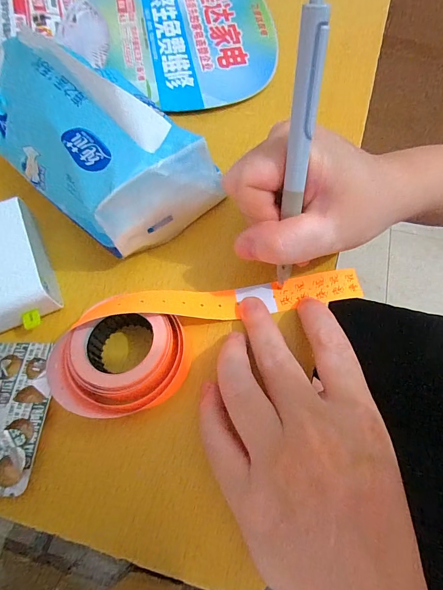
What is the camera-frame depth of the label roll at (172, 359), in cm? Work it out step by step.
Edges: (46, 381), (357, 276)
True size across the line of sight ≈ 19.8 cm
Apparent size = √((357 - 46)² + (381 - 276)²) = 328 px
Focal length ≈ 350 px
Depth = focal length · true size / apparent size = 350 · 19.8 / 328 = 21.1 cm
